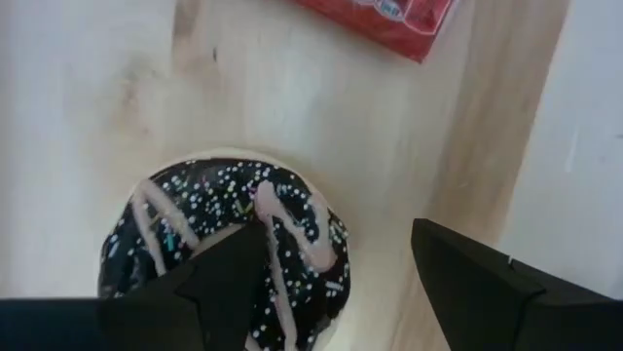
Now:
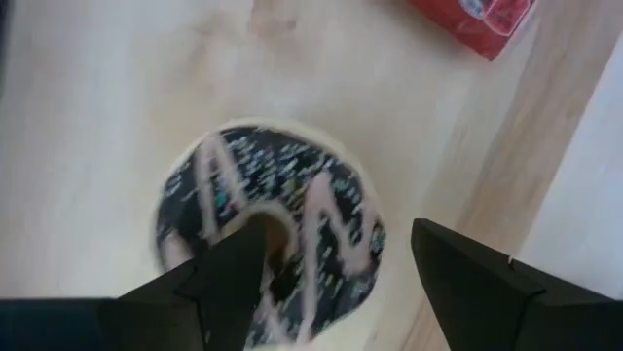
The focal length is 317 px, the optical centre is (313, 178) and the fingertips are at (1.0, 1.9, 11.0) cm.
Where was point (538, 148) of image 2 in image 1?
[495, 146]
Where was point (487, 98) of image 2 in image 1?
[427, 100]
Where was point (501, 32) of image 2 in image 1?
[426, 32]
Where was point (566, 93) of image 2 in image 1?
[514, 83]
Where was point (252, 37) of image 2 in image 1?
[177, 76]
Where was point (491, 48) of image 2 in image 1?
[417, 50]
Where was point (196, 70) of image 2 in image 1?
[126, 120]
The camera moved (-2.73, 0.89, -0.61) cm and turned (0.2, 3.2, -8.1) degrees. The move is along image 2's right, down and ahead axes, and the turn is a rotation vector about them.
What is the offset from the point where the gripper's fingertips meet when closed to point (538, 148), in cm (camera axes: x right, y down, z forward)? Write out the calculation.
Same point in image 1: (495, 146)
Lens distortion: small
Corrected for the turn = (495, 146) rotated by (-0.2, -3.2, 8.1) degrees = (475, 172)
Disparity in x = 475 − 538 = -63 px
Pixels from centre = 475 − 313 = 162 px
Depth = (focal length × move right − pixels from centre × move ahead) / disparity = (317 × (-2.73) − 162 × (-0.61)) / (-63) = (-865.41 − (-98.82)) / (-63) = -766.59 / (-63) = 12.2 cm
Right of the camera = (x − centre x) × depth / focal length = (538 − 313) × 12.2 / 317 = 8.7 cm
Down from the camera = (y − centre y) × depth / focal length = (148 − 178) × 12.2 / 317 = -1.2 cm
From the fingertips = (right, down, depth) − fingertips = (8.7, -1.2, 12.2) − (1.0, 1.9, 11.0) = (7.7, -3.1, 1.2) cm
Would closing now pinch that exact spot? no
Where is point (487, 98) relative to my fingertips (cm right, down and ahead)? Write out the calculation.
Same point in image 1: (427, 100)
Lens distortion: small
Corrected for the turn = (427, 100) rotated by (-0.2, -3.2, 8.1) degrees = (417, 118)
Disparity in x = 417 − 487 = -70 px
Pixels from centre = 417 − 313 = 104 px
Depth = (focal length × move right − pixels from centre × move ahead) / disparity = (317 × (-2.73) − 104 × (-0.61)) / (-70) = (-865.41 − (-63.44)) / (-70) = -801.97 / (-70) = 11.5 cm
Right of the camera = (x − centre x) × depth / focal length = (487 − 313) × 11.5 / 317 = 6.3 cm
Down from the camera = (y − centre y) × depth / focal length = (98 − 178) × 11.5 / 317 = -2.9 cm
From the fingertips = (right, down, depth) − fingertips = (6.3, -2.9, 11.5) − (1.0, 1.9, 11.0) = (5.3, -4.8, 0.5) cm
Would closing now pinch that exact spot? no
